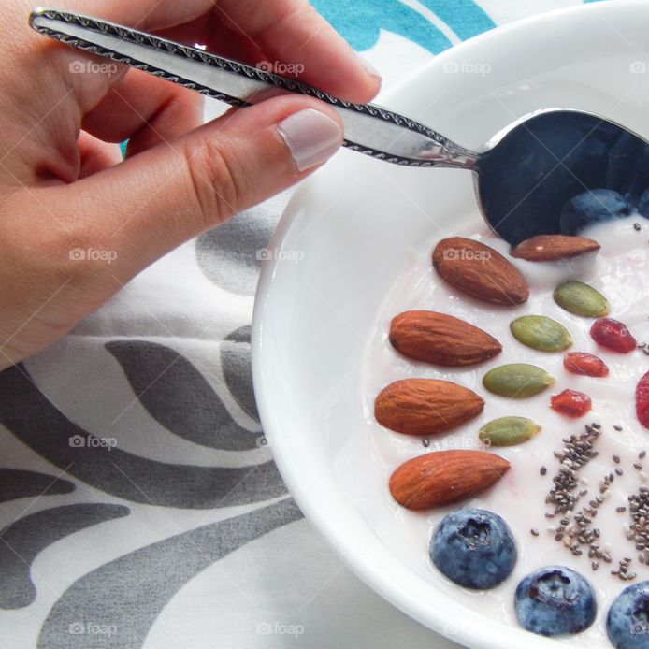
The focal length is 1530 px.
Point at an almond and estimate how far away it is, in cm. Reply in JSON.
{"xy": [445, 478], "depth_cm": 28.0}
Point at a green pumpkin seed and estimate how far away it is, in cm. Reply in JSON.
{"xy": [517, 380], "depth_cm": 29.4}
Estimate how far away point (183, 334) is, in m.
0.318
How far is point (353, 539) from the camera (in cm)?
26.2
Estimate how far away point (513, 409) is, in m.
0.293
